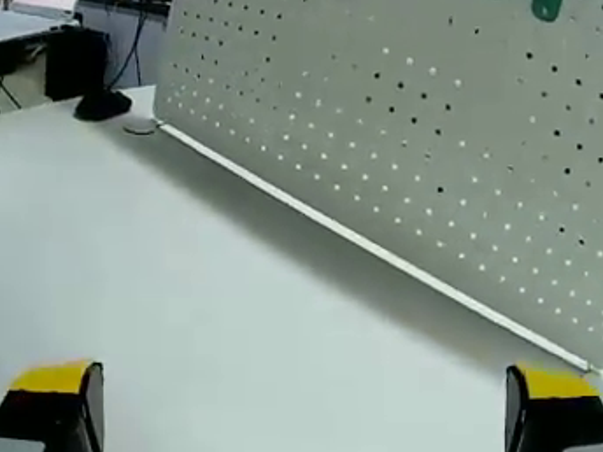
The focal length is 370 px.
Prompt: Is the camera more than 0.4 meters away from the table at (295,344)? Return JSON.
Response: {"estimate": false}

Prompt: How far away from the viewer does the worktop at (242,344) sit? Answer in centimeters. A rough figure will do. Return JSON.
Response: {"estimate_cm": 26}

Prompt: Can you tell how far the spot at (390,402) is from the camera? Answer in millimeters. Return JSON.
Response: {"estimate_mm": 251}

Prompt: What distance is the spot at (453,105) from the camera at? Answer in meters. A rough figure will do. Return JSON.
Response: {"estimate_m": 0.31}

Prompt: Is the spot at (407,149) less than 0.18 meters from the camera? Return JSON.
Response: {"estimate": false}

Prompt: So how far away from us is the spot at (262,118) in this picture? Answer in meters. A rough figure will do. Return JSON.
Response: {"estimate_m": 0.42}

